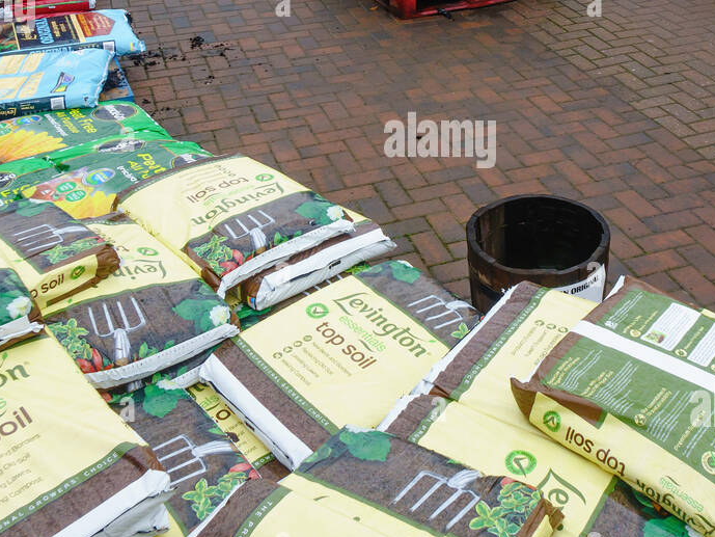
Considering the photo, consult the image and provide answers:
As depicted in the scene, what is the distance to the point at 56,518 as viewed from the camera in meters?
2.50

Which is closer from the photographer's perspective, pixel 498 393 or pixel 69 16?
pixel 498 393

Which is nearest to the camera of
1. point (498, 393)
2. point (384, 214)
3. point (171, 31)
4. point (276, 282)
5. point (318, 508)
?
point (318, 508)

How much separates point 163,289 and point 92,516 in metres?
1.14

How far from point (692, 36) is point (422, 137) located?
2.86 meters

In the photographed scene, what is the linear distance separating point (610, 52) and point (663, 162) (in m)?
1.95

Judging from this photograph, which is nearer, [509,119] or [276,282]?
[276,282]

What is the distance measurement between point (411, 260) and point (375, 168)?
107 cm

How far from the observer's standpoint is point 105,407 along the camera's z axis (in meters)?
2.83

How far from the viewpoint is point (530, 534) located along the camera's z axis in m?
2.26

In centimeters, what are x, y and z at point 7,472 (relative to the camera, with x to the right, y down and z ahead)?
(-89, 51, 261)

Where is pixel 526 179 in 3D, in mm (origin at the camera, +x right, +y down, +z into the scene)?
(1000, -526, 5638)

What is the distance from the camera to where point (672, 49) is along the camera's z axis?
24.1 feet

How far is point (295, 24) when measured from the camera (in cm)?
832

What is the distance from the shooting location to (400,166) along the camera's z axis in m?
5.87

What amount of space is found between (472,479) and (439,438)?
11.6 inches

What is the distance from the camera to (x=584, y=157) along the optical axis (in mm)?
5838

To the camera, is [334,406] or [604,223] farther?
[604,223]

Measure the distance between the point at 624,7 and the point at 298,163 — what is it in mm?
3954

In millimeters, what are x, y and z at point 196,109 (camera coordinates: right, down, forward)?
(-1105, -1100, 6731)

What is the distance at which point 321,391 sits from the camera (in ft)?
10.1

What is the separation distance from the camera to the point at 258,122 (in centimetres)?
652

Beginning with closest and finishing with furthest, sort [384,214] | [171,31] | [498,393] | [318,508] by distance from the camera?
[318,508] → [498,393] → [384,214] → [171,31]
